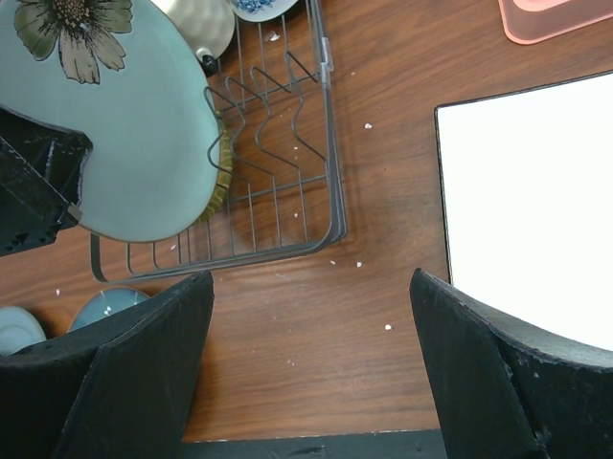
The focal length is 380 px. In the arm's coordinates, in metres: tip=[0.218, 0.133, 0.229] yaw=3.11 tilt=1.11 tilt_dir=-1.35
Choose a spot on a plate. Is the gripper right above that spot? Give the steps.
Plate: at (105, 69)
Spot straight below the gripper: (419, 293)
Error right in the picture ≈ -0.187 m
Error up in the picture ≈ 0.165 m
Picture right, in the arm's axes = (cos(yaw), sin(yaw)) = (cos(3.11), sin(3.11)) = (-1.000, 0.032)
Picture up, in the arm's axes = (-sin(yaw), cos(yaw)) = (-0.032, -1.000)
Move = error right · picture right + error up · picture up = -0.187 · (-1.000, 0.032) + 0.165 · (-0.032, -1.000) = (0.182, -0.171) m
New position = tip + move = (0.218, 0.133) + (0.182, -0.171) = (0.400, -0.038) m
Distance to move = √(0.182² + (-0.171)²) = 0.250 m
Lined up (within 0.02 m)? 0.250 ≥ 0.02, so no
